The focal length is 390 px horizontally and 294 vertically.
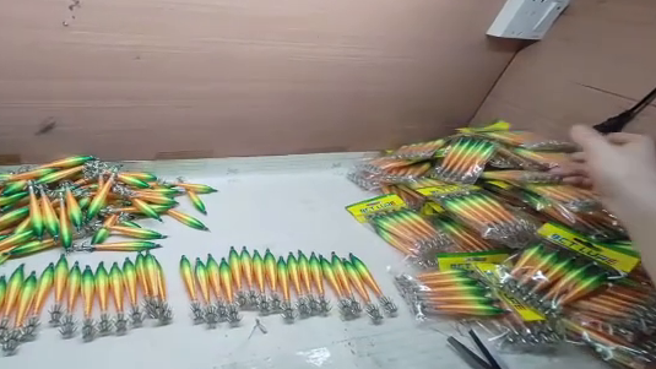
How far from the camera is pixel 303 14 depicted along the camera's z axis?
1.523 ft

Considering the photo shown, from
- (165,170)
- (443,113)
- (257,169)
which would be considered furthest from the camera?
(443,113)

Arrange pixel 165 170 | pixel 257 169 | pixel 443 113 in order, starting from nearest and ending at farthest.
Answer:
pixel 165 170 → pixel 257 169 → pixel 443 113

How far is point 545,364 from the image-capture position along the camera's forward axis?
507 mm

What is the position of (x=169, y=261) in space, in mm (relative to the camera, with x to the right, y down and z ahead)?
(-193, 126, 457)

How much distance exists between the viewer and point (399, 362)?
0.445 meters

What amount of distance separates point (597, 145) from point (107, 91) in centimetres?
53.1

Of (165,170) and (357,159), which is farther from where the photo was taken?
(357,159)

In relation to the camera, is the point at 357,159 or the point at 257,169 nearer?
the point at 257,169

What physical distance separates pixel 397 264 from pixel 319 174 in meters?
0.249

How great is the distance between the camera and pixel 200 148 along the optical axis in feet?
1.830

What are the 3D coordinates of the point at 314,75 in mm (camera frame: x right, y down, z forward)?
(-21, -211, 553)

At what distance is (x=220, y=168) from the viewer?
24.47 inches

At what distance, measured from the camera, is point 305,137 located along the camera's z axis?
65.5 cm

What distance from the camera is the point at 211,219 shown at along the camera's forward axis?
0.547 metres

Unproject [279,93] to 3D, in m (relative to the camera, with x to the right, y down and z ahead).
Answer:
(-0.071, -0.178, 0.552)

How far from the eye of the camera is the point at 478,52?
0.667m

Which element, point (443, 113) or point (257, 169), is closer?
point (257, 169)

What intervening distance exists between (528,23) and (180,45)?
51.5 cm

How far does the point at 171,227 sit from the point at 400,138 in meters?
0.484

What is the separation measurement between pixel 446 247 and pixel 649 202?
26.4cm

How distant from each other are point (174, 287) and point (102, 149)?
27.1cm

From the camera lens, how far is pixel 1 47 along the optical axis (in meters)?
0.330
